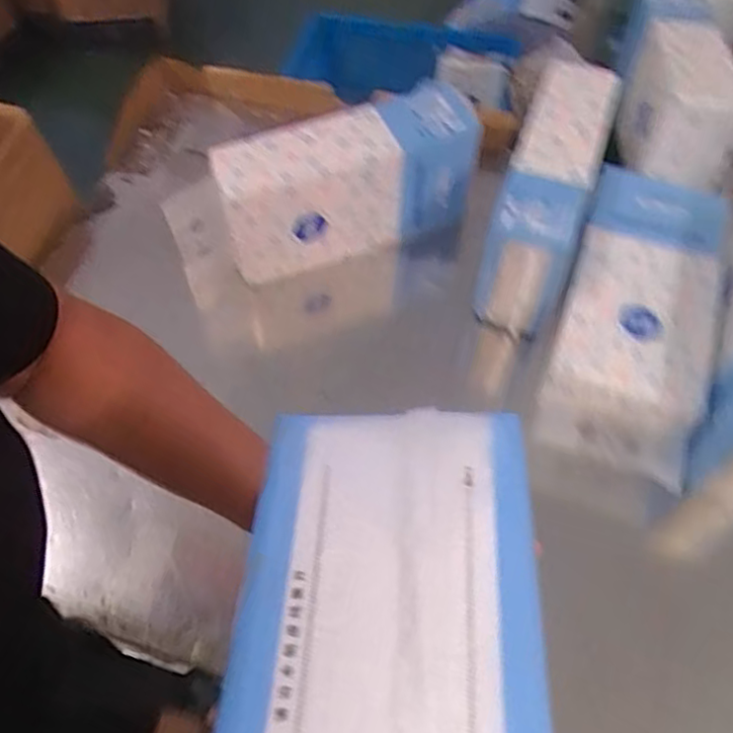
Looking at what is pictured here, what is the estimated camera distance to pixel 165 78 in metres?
1.015

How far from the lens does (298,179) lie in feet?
2.447

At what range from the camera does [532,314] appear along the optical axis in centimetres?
77.4

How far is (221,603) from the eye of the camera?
25.93 inches

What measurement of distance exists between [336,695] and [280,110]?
3.118ft

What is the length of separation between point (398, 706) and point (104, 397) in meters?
0.329

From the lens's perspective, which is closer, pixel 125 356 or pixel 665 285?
pixel 125 356

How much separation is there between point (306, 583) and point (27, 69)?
2.253 meters

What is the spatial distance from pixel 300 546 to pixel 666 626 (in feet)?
2.270

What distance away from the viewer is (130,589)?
26.17 inches

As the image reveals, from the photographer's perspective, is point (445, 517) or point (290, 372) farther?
point (290, 372)

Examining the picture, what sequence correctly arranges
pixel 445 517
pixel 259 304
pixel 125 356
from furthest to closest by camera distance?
pixel 259 304 > pixel 125 356 > pixel 445 517

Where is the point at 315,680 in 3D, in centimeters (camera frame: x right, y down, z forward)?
(-1.3, 8.3, 17.3)

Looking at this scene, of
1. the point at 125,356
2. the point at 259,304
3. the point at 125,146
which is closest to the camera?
the point at 125,356

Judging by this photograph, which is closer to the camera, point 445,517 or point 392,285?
point 445,517

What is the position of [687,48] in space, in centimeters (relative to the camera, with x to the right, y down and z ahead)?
(39.3, -38.9, 80.5)

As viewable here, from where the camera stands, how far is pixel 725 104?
0.765m

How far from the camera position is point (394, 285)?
911 mm

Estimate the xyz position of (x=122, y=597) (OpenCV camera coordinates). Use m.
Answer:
(-0.245, 0.232, 0.661)

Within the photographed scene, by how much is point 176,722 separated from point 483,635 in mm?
405

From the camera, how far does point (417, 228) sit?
884 mm

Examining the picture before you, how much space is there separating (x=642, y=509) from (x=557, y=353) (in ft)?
0.629

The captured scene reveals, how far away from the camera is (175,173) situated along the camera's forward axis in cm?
96.6
